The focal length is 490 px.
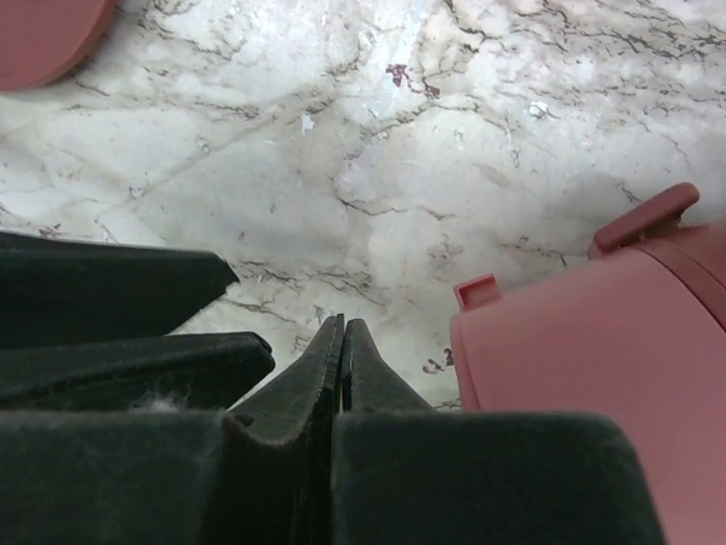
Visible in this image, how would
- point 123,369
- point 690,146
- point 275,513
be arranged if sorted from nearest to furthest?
point 275,513
point 123,369
point 690,146

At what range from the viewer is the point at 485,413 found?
0.034 meters

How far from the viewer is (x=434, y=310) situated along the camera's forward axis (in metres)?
0.240

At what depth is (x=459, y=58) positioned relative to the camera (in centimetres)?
20.6

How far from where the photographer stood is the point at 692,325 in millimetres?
116

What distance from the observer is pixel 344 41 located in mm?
211

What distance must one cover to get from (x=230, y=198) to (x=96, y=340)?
0.125 metres

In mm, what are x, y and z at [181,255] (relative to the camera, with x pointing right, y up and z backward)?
(-48, 4, -129)

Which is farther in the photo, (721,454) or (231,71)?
(231,71)

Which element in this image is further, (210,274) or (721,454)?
(210,274)

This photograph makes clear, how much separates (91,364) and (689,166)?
22.8 cm

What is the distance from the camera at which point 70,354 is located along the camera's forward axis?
9.2 cm

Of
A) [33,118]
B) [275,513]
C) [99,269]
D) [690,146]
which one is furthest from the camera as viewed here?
[33,118]

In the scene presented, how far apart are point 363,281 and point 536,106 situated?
0.111m

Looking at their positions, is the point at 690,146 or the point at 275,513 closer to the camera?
the point at 275,513

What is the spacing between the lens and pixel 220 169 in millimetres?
237

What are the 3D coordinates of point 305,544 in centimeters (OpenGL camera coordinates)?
(-0.8, -3.7, -6.7)

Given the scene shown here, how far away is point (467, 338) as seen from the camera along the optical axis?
0.494ft

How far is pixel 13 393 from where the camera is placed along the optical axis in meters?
0.082

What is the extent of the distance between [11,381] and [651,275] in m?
0.147

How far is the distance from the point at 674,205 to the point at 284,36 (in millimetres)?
169

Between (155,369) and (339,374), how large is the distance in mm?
37

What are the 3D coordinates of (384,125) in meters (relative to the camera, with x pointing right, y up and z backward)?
(0.010, 0.066, -0.219)
